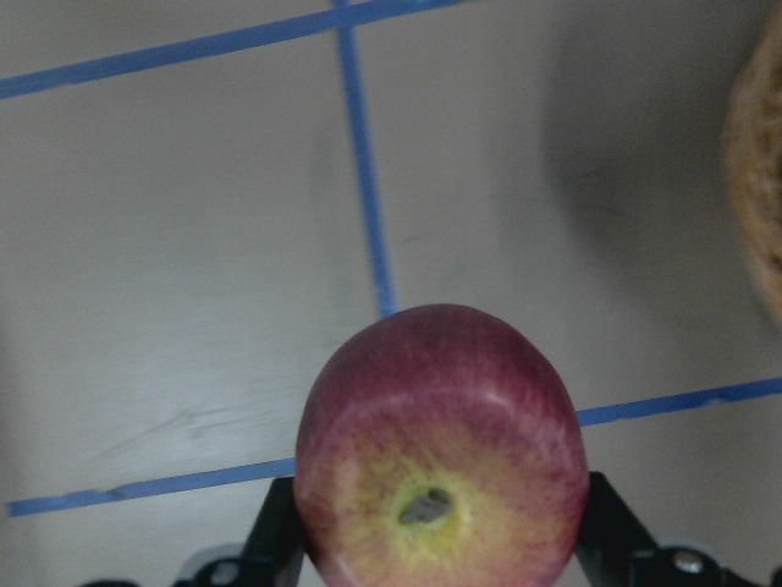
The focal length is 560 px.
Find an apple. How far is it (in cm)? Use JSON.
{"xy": [444, 473], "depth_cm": 11.6}
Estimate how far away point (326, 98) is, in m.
0.292
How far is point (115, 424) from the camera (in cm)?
32.8
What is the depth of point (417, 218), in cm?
30.2
